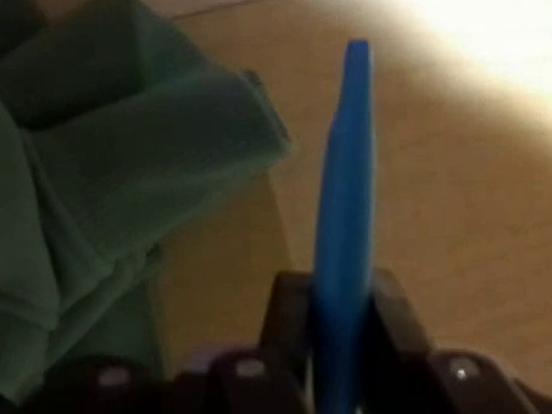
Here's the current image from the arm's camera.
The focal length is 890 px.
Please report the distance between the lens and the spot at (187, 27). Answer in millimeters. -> 264
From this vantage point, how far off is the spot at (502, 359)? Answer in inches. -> 11
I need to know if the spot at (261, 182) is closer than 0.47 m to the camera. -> Yes
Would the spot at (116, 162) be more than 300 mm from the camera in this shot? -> No
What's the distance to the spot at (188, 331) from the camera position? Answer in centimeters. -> 27
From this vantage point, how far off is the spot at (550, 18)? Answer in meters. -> 0.28
